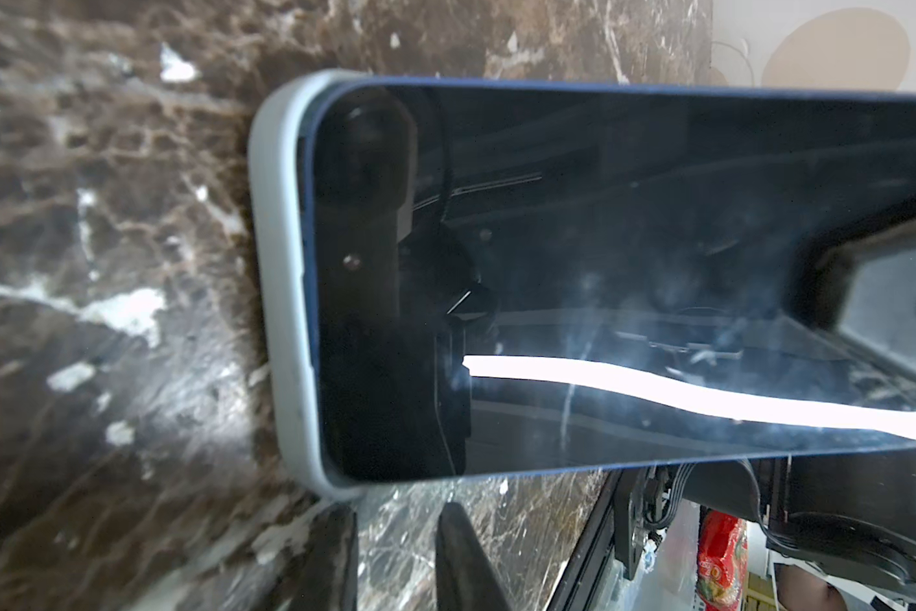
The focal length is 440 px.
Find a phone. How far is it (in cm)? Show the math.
Location: (536, 259)
Endpoints: (635, 86), (635, 465)
Apparent span = 465 - 86 = 379 px
Physical span: about 6.7 cm
Depth = focal length * physical span / apparent span = 440 * 6.7 / 379 = 7.8 cm
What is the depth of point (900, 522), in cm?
22.5
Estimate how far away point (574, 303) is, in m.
0.081
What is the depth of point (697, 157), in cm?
7.8
